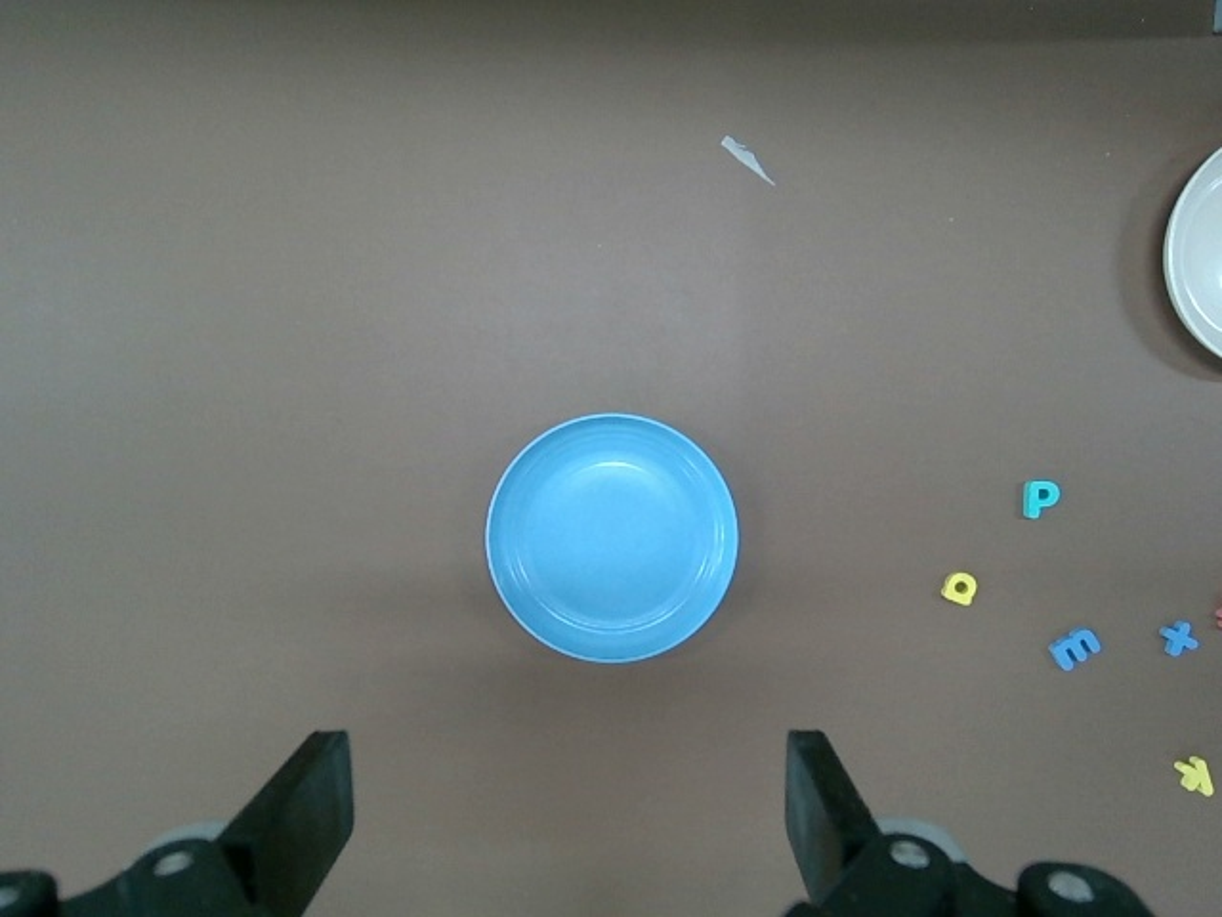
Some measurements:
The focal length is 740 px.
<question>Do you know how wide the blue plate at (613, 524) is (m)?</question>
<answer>Around 0.196 m across.</answer>
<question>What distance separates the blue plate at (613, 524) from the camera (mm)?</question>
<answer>About 597 mm.</answer>
